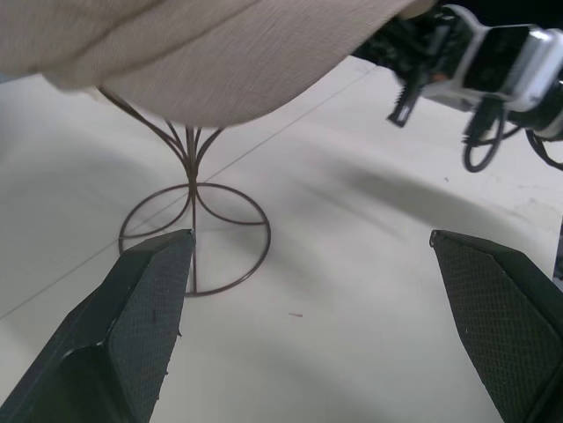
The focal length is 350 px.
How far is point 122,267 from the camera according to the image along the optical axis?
0.073 metres

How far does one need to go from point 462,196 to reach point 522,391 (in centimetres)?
41.6

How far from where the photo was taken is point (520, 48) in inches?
8.44

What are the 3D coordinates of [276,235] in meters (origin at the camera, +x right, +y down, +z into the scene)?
(-0.005, 0.023, 0.362)

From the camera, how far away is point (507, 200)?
440mm

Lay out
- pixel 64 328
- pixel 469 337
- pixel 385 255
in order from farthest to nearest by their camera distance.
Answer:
pixel 385 255 > pixel 469 337 > pixel 64 328

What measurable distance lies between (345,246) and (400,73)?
173 millimetres

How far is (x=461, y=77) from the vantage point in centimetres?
24.7

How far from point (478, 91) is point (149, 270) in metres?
0.249

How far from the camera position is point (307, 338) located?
0.940 feet

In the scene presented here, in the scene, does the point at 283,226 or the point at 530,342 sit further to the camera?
the point at 283,226

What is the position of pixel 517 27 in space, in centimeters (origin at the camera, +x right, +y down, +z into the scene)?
(15.1, -11.9, 21.9)

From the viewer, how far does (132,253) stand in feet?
0.255

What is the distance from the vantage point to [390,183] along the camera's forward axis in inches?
17.25

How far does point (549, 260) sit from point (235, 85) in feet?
1.354

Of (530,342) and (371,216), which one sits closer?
(530,342)

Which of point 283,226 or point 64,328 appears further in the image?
point 283,226

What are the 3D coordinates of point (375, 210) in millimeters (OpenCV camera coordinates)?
(108, -4, 402)

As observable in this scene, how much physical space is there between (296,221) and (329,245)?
0.045m

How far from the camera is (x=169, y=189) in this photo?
0.392 meters

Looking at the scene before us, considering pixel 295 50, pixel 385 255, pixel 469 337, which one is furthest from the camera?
pixel 385 255

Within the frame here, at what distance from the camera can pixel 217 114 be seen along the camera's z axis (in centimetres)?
13.5

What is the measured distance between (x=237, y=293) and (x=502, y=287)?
26.1 centimetres
